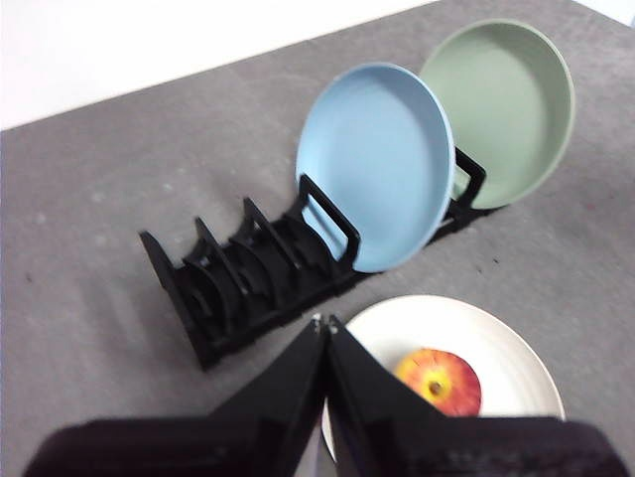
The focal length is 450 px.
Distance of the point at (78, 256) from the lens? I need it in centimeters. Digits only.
49.6
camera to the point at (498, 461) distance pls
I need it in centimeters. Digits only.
5.2
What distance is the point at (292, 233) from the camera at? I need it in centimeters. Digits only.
50.0
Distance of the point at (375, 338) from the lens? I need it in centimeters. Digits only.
42.7
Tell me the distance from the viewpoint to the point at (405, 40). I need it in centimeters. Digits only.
82.0
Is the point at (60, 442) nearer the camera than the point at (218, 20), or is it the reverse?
point at (60, 442)
